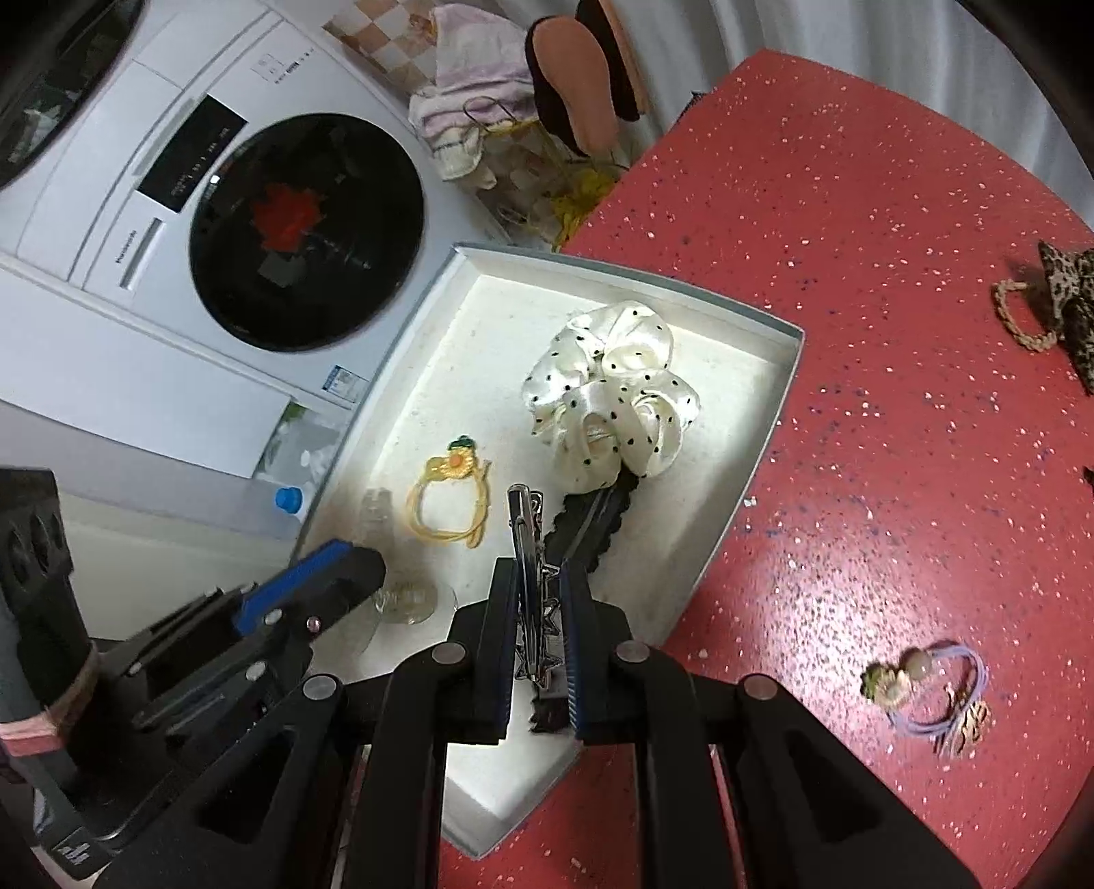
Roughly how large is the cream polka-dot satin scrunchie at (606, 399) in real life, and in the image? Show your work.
Actual size ≈ 6.3 cm
Edges: (532, 431), (671, 372)
Size in pixels = √((671 - 532)² + (431 - 372)²) = 151 px
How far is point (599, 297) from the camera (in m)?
0.212
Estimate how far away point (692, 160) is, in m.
0.216
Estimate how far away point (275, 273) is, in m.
0.612
